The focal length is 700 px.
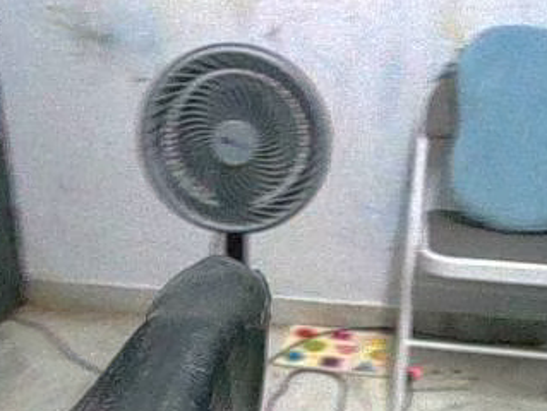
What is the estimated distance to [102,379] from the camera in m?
0.070

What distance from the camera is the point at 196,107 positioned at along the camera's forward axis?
3.101ft

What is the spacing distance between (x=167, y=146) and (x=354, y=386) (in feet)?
2.551

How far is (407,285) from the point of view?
1.395m

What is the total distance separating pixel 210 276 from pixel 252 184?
877mm

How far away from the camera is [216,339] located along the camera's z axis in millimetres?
73

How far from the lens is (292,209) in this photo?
3.134ft

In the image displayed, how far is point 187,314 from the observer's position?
0.257 feet

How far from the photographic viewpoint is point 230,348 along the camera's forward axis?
0.242ft

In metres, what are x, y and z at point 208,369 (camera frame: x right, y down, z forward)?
(-0.006, 0.016, 0.069)

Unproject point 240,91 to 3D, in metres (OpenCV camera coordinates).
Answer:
(-0.040, -0.145, 0.942)

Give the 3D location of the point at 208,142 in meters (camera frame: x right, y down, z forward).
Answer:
(-0.083, -0.080, 0.956)

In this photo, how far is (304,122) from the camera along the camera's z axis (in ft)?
3.063

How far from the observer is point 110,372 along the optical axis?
0.233 ft
